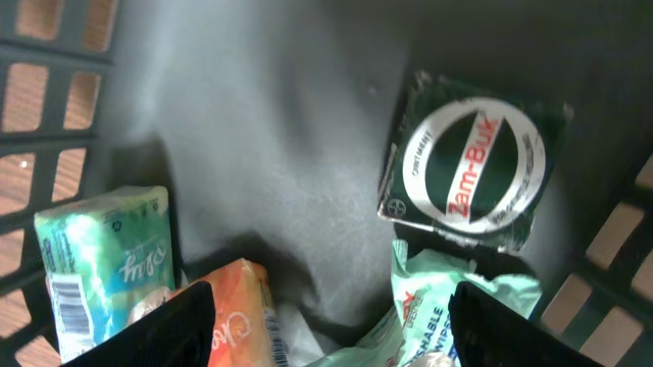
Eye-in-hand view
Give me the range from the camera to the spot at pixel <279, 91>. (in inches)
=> Roughly 6 in from the viewpoint.
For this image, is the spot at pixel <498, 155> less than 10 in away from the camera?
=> yes
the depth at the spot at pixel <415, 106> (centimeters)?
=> I'd estimate 14 cm.
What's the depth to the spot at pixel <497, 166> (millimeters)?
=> The camera is 137 mm from the spot at pixel <497, 166>.
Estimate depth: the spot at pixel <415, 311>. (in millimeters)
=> 150 mm or so.
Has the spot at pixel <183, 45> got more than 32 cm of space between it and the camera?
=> no
